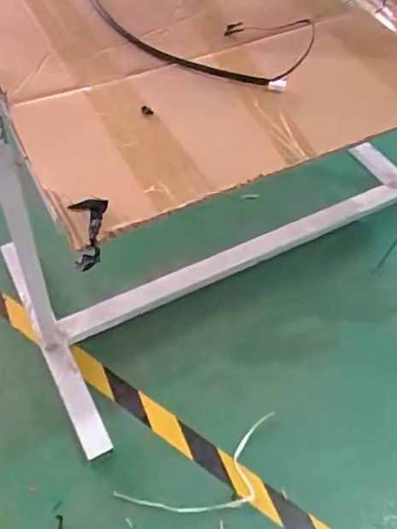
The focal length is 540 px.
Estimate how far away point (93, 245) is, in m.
0.48
